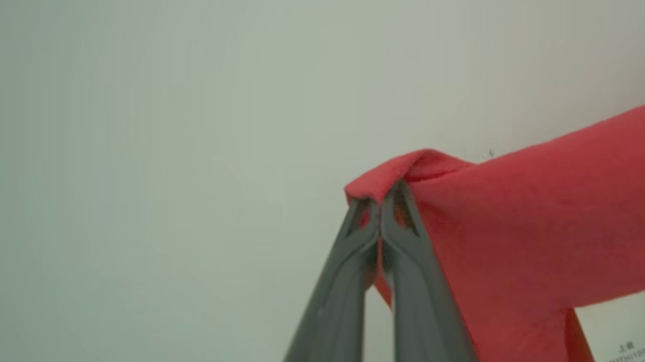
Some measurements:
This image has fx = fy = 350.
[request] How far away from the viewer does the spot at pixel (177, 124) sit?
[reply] About 365 millimeters.
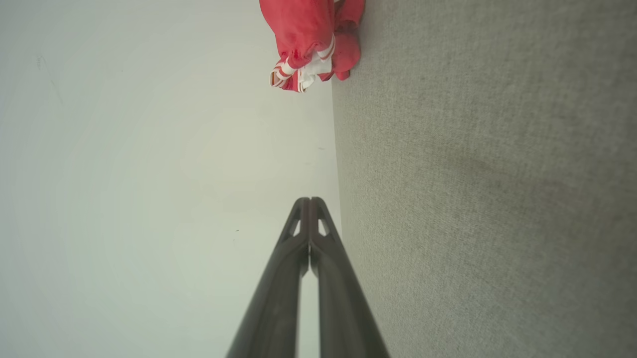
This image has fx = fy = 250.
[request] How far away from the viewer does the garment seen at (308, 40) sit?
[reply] About 178 millimeters.
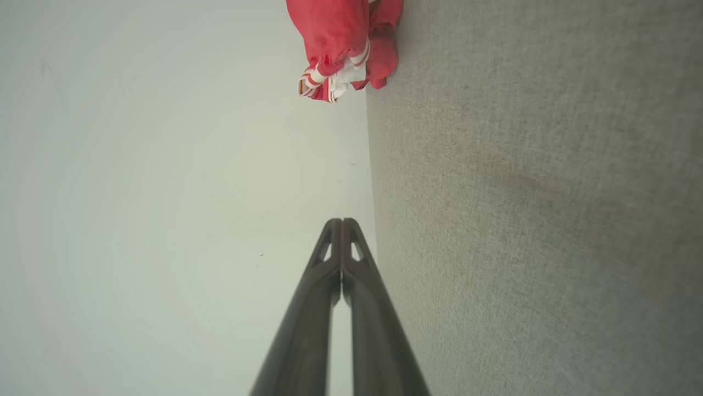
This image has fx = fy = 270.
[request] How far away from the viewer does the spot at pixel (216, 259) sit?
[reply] About 571 millimeters.
